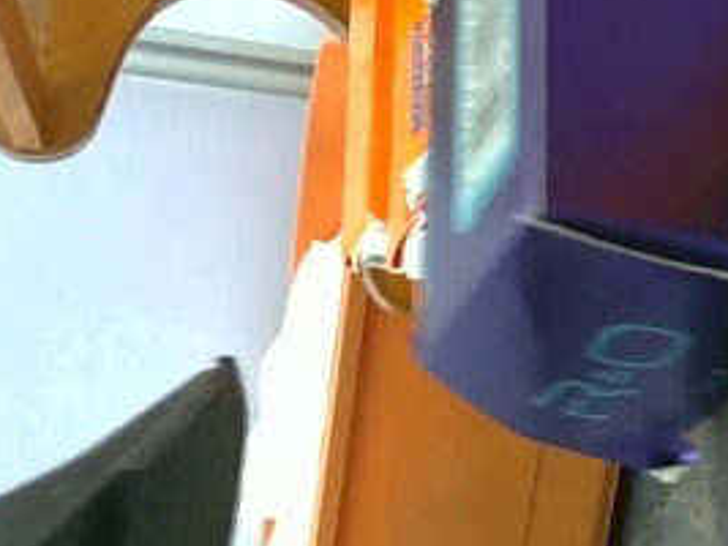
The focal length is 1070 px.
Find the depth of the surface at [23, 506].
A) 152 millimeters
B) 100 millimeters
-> B
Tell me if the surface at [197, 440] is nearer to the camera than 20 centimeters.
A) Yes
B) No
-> A
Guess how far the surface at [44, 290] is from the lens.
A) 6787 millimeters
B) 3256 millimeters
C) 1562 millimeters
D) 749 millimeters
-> D
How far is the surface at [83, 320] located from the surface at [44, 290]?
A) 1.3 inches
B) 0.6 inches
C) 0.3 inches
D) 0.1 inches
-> A
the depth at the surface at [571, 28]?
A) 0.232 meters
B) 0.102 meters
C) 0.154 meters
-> B
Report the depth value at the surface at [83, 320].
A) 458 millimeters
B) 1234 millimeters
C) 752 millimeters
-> C
